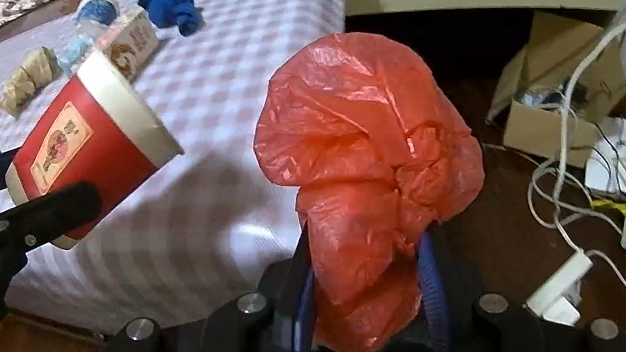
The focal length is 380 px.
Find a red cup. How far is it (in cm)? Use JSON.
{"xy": [96, 134], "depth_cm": 12.2}
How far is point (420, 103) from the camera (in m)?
0.122
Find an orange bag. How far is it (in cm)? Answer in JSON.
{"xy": [358, 125], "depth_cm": 11.3}
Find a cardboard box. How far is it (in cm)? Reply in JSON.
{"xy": [559, 43], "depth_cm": 83.7}
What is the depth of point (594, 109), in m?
0.719
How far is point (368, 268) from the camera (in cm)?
9.7
